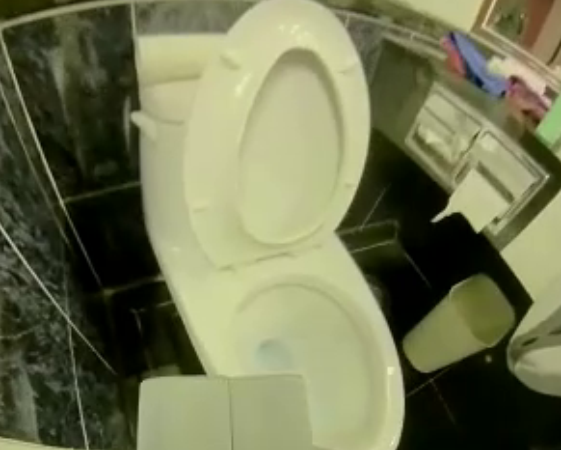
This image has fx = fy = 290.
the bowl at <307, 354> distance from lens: 27.1 in.
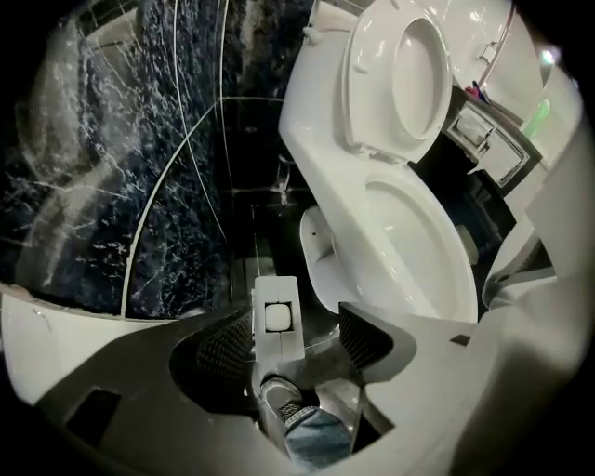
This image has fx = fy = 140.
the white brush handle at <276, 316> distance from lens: 4.2 in.
